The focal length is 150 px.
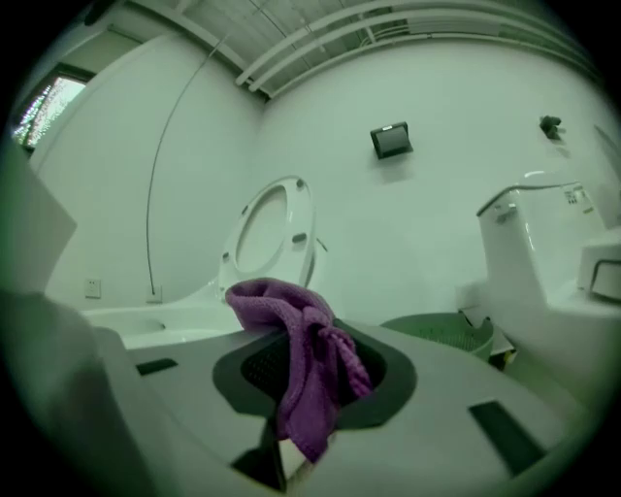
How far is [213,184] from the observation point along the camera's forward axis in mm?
890

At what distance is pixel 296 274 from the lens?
0.289 m

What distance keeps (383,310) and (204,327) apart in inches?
24.65

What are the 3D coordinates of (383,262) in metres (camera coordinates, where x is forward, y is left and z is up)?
(0.569, -0.283, -0.060)

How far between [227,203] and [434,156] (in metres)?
1.292

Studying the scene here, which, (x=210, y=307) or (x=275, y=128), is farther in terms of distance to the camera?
(x=275, y=128)

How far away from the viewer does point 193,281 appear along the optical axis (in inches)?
28.05

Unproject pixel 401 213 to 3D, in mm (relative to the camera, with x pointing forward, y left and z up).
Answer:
(556, -362, 146)

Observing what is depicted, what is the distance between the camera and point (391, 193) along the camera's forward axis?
0.584 metres

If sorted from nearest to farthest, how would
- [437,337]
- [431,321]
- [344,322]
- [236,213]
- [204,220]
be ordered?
[344,322] < [437,337] < [431,321] < [204,220] < [236,213]

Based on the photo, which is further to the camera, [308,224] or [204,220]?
[204,220]

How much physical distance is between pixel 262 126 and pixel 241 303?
1.873 metres

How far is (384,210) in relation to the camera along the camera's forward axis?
593mm

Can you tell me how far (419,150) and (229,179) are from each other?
1262 millimetres

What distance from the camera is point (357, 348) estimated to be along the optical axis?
0.072 metres

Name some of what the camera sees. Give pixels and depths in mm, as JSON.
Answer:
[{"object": "cloth", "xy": [301, 359], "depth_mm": 73}]

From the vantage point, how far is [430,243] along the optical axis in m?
0.485

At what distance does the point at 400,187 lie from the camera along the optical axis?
56.7 centimetres
